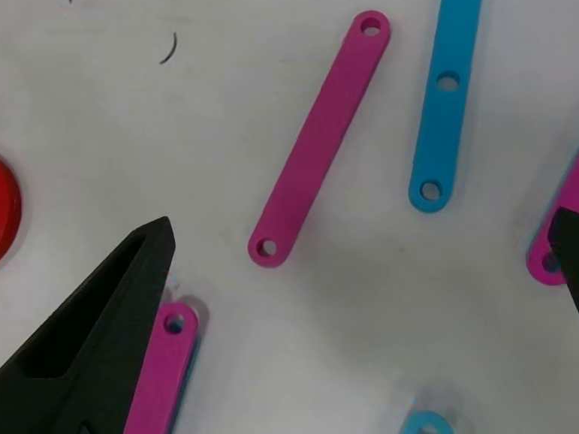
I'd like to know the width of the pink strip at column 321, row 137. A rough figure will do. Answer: 20 millimetres
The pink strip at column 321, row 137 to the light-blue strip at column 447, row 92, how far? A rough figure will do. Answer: 59 millimetres
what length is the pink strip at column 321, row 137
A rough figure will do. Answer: 128 millimetres
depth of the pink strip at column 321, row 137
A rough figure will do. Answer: 220 millimetres
